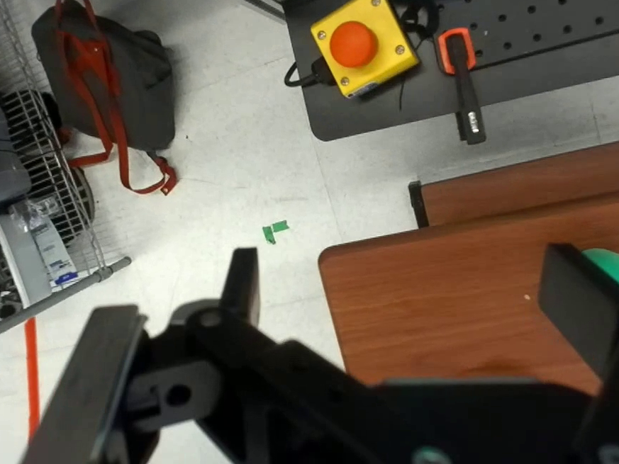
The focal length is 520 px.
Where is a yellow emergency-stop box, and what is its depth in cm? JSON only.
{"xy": [365, 42], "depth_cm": 45.3}
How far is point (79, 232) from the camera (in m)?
1.496
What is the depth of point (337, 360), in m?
1.446
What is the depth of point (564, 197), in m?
1.170
